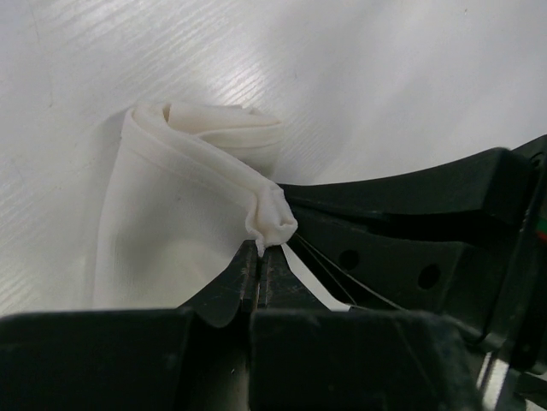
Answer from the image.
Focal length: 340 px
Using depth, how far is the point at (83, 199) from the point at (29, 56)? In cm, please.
Approximately 5.7 cm

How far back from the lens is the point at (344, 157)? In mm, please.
Approximately 228 mm

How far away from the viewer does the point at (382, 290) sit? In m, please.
Approximately 0.100 m

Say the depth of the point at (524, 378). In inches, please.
Approximately 4.3 in

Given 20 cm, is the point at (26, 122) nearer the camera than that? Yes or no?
Yes

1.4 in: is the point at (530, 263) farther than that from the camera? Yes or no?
Yes

